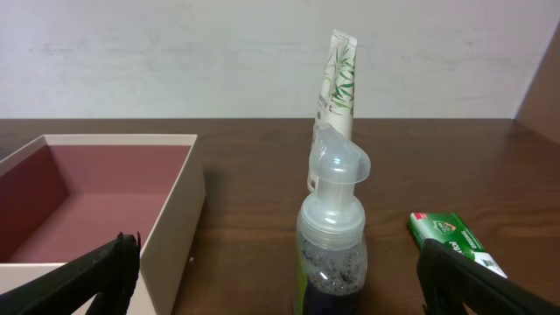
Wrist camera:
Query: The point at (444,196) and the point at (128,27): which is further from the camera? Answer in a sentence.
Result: I'd go with the point at (128,27).
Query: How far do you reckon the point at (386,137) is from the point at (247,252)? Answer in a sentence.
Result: I get 36.6cm.
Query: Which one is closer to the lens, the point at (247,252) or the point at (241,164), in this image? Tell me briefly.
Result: The point at (247,252).
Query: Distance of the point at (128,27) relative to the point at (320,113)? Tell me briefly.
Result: Around 42.9cm.
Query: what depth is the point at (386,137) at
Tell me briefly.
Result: 54.5cm from the camera.
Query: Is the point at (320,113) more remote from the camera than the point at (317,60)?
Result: No
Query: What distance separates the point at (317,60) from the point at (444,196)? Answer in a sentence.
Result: My estimate is 33.2cm.
